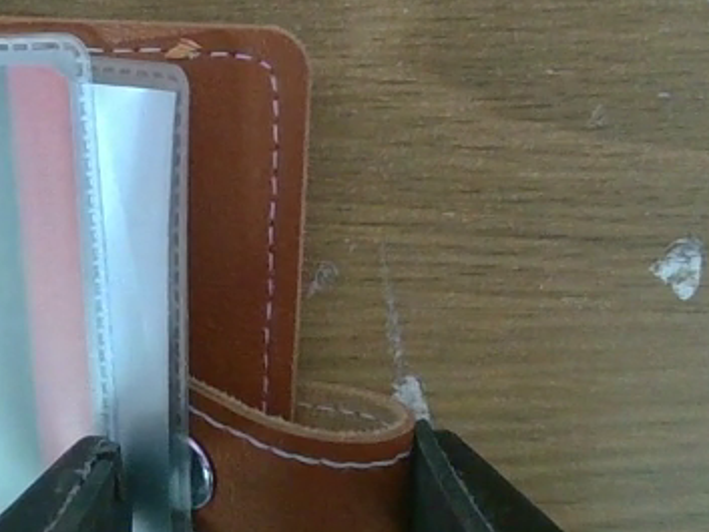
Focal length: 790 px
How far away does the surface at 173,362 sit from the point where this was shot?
0.084 meters
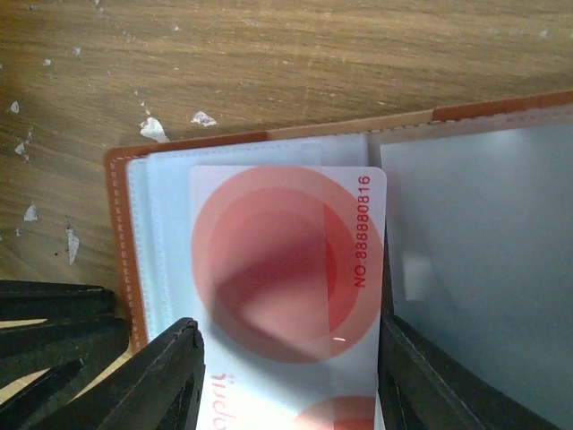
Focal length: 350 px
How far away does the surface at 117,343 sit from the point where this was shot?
0.116 meters
